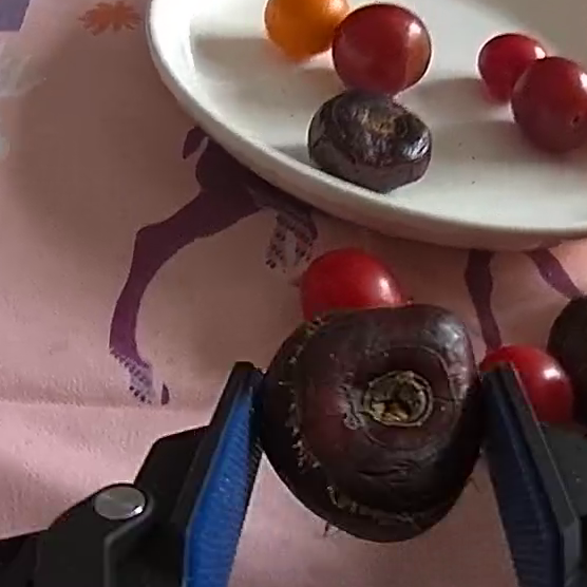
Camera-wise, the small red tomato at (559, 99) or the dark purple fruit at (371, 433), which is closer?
dark purple fruit
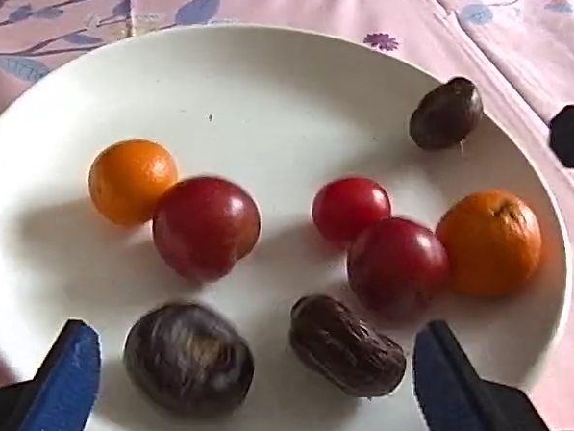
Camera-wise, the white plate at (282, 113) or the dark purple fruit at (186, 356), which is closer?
dark purple fruit
